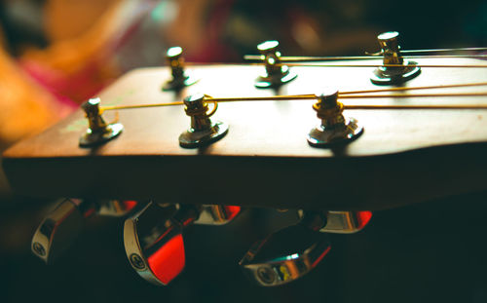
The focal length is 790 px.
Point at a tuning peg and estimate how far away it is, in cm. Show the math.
Location: (166, 237)
Edges: (130, 261), (239, 207)
Size in the image = sqrt((239 - 130)^2 + (261 - 207)^2) = 122 px
Physical size ≈ 3.6 cm
Depth = focal length * physical size / size in the image = 790 * 3.6 / 122 = 23.3 cm
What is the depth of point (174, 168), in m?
0.228
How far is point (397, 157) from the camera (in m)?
0.200
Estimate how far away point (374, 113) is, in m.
0.222
